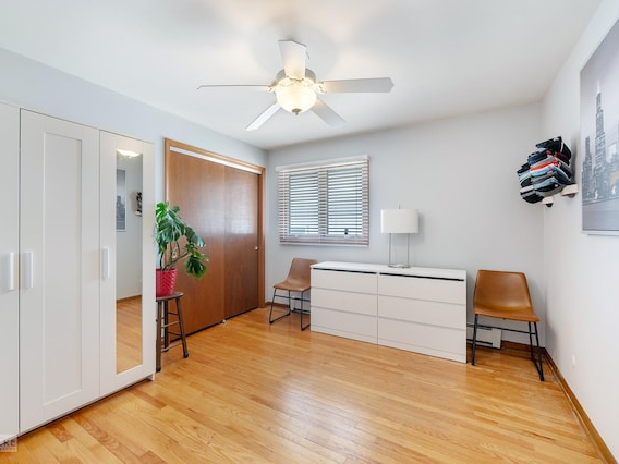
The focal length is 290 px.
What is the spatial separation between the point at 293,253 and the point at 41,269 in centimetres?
306

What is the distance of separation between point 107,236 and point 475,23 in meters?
2.86

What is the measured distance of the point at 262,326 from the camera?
3744 millimetres

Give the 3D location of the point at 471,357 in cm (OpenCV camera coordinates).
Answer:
(159, 124, 287)

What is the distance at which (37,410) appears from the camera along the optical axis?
1731 mm

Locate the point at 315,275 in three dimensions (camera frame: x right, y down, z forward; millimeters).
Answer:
(67, 545, 3611)

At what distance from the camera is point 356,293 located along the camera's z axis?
11.0ft

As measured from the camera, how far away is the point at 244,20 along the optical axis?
1718mm

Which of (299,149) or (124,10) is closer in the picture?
(124,10)

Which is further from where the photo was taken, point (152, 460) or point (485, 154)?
point (485, 154)

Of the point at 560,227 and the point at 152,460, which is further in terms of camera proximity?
the point at 560,227

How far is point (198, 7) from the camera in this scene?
162 centimetres

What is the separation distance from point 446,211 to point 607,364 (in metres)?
2.00

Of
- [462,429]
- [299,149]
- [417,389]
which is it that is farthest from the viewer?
[299,149]

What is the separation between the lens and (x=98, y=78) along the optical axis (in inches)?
93.6

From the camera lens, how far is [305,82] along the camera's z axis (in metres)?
1.93

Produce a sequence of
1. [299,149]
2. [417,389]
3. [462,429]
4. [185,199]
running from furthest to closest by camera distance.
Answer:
[299,149]
[185,199]
[417,389]
[462,429]

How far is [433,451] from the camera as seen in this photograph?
166cm

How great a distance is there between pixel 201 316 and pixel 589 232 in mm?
3675

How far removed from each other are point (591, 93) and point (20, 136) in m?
3.39

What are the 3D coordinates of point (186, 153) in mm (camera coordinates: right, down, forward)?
(-1460, -935, 3343)

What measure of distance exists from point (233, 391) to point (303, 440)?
756 millimetres

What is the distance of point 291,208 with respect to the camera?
4.43 metres
